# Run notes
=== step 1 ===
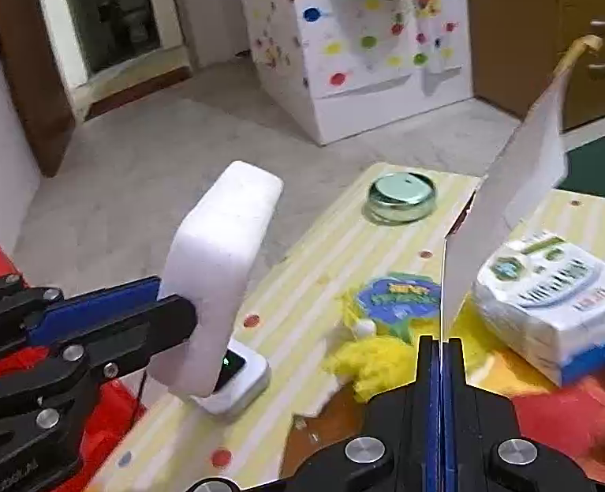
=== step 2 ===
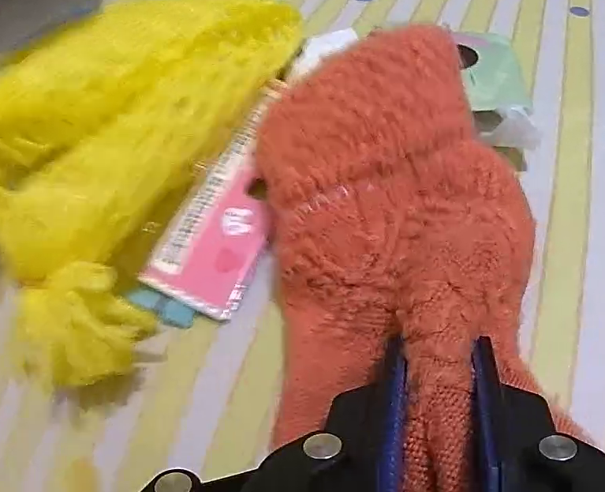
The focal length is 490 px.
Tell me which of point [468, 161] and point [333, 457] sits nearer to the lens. Point [333, 457].
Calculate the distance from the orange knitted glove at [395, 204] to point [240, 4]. 10.6 centimetres.
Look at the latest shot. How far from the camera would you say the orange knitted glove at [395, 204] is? 13.7 centimetres.
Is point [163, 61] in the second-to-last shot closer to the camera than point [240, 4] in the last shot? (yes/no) No.
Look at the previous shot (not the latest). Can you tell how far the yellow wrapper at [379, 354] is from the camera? 25.1 centimetres.
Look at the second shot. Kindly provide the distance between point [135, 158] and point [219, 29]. 6.3 centimetres.
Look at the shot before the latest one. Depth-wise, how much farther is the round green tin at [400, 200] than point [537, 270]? 18.5 centimetres.
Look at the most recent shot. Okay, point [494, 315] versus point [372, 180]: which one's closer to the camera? Point [494, 315].
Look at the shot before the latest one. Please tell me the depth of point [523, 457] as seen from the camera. 7.1 centimetres.
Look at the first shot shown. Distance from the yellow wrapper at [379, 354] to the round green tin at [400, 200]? 24.1 centimetres.
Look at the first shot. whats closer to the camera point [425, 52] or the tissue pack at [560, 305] The tissue pack at [560, 305].
